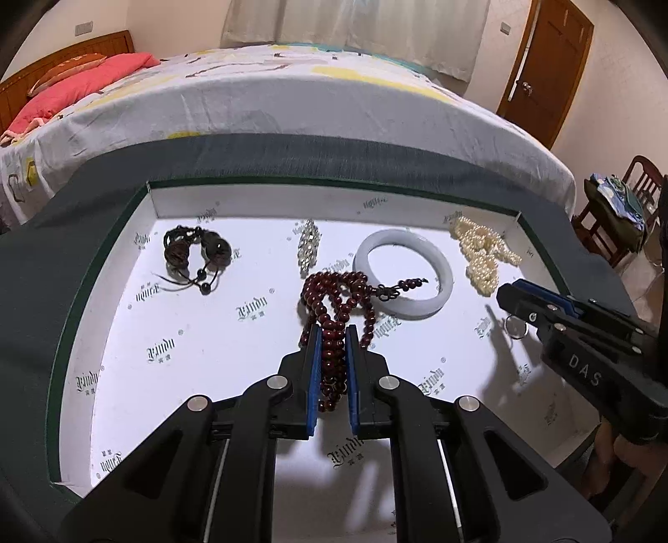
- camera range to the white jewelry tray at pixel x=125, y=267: 12.9cm
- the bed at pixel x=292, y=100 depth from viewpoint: 31.2cm
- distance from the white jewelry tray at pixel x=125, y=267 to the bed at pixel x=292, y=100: 31.5cm
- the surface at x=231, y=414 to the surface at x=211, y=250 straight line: 10.9cm
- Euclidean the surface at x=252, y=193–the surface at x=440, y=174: 25.4cm
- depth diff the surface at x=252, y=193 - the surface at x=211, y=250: 2.4cm
